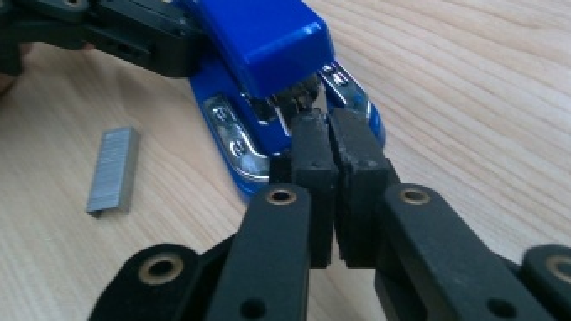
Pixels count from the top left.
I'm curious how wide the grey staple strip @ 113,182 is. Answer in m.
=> Edge to edge, the grey staple strip @ 113,182 spans 0.014 m.
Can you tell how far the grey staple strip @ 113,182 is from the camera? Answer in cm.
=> From the viewpoint of this photo, the grey staple strip @ 113,182 is 13.6 cm away.
